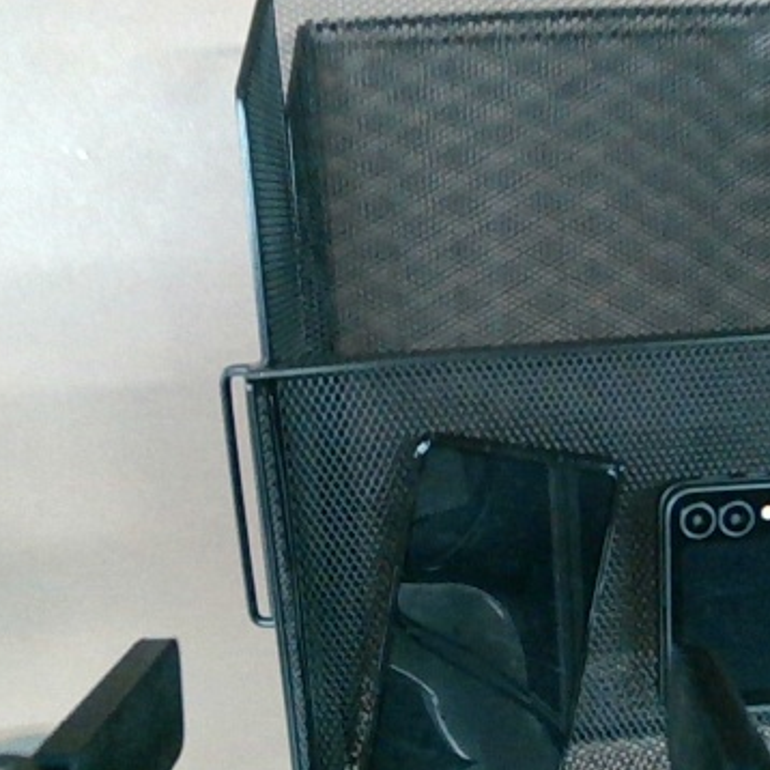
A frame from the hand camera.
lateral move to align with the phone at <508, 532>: right 0.019 m
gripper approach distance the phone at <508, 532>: 0.115 m
